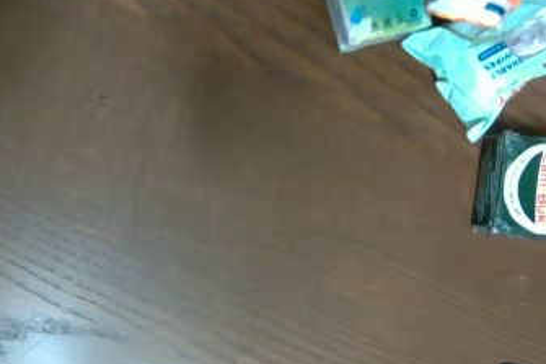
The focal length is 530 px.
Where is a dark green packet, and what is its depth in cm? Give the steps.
Location: (533, 173)
Opposite edges: (526, 238), (540, 137)
Size in pixels = sqrt((540 - 526)^2 + (238 - 137)^2) = 102 px
Real size: about 6.2 cm
Depth = focal length * real size / size in pixels = 530 * 6.2 / 102 = 32.2 cm
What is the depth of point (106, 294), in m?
0.32
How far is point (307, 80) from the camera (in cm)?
32.6
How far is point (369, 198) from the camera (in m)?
0.33
